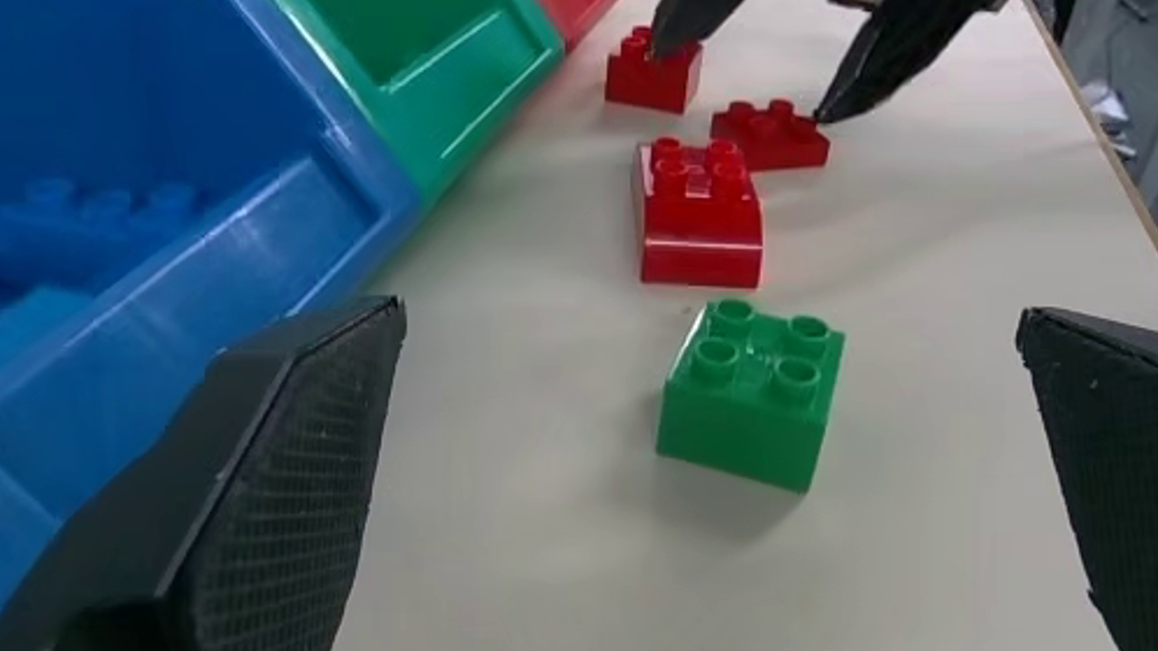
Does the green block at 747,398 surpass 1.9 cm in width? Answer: yes
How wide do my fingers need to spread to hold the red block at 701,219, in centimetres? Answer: Best guess: 3.4 cm.
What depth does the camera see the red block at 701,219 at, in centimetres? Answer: Roughly 25.0 cm from the viewpoint.
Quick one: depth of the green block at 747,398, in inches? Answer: The camera is 7.0 in from the green block at 747,398.
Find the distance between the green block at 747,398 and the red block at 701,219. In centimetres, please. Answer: Roughly 8.2 cm.
